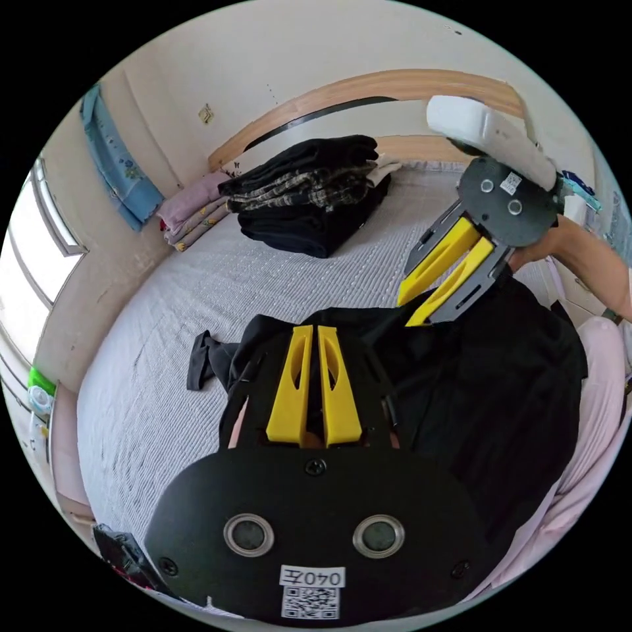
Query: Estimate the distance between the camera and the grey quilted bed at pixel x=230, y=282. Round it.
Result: As far as I can tell, the grey quilted bed at pixel x=230, y=282 is 52 cm from the camera.
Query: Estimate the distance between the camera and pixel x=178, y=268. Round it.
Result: As far as I can tell, pixel x=178, y=268 is 85 cm from the camera.
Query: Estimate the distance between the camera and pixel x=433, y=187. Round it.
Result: As far as I can tell, pixel x=433, y=187 is 51 cm from the camera.
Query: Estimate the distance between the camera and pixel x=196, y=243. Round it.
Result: As far as I can tell, pixel x=196, y=243 is 100 cm from the camera.
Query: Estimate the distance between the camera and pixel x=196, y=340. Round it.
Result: As far as I can tell, pixel x=196, y=340 is 38 cm from the camera.
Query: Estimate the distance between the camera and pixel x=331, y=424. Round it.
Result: As far as I can tell, pixel x=331, y=424 is 6 cm from the camera.
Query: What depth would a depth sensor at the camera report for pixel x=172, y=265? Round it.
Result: The scene depth at pixel x=172, y=265 is 95 cm.
